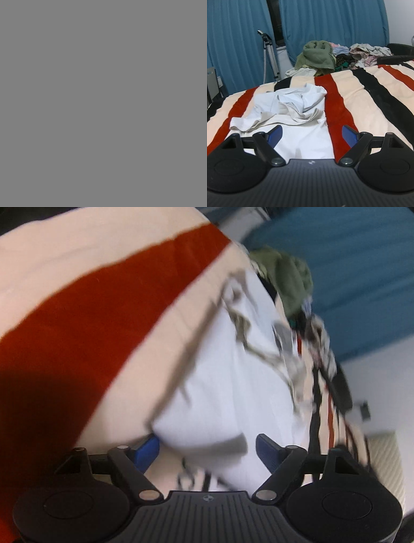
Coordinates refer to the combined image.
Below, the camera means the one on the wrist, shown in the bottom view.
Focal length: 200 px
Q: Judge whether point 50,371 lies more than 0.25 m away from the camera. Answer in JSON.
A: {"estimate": false}
